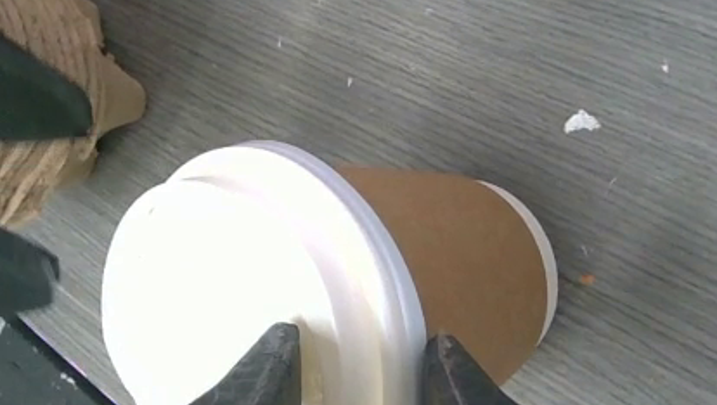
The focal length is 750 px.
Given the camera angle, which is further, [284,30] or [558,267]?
[284,30]

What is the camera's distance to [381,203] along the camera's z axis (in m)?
0.159

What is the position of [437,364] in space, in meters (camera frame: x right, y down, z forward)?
(0.013, 0.026, 0.120)

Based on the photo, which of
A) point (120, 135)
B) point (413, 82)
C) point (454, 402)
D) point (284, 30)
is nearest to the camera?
point (454, 402)

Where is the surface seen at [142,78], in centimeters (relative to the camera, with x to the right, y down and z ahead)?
(-9.0, -5.1, 32.0)

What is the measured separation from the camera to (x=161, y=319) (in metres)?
0.163

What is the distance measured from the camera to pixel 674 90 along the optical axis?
207 mm

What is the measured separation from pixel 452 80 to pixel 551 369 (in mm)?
96

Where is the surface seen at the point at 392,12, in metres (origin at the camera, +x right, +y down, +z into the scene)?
(0.012, -0.063, 0.255)

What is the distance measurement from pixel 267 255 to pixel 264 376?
34 mm

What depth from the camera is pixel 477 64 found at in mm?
239

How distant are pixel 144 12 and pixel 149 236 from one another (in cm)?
18.3

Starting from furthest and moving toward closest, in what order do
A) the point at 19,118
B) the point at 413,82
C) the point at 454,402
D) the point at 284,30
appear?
the point at 284,30
the point at 413,82
the point at 19,118
the point at 454,402

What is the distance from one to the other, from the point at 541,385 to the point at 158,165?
180mm

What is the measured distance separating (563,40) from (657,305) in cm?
8.2

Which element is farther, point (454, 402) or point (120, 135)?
point (120, 135)

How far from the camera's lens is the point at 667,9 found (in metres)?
0.208

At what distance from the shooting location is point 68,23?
26.7cm

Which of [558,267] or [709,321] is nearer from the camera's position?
[709,321]

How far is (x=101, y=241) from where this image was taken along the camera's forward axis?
0.335 meters

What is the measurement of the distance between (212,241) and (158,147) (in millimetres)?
174

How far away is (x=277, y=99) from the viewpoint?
28.1 centimetres

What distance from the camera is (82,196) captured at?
342 millimetres
